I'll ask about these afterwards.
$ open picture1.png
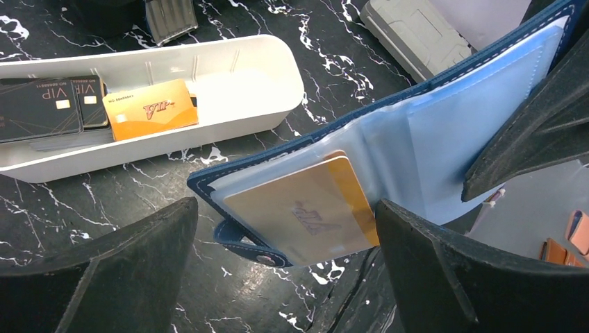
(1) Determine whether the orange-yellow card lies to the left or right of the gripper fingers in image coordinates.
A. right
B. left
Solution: B
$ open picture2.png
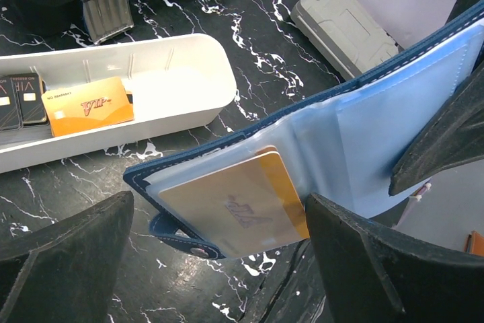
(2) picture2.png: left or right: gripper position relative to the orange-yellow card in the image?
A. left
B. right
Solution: B
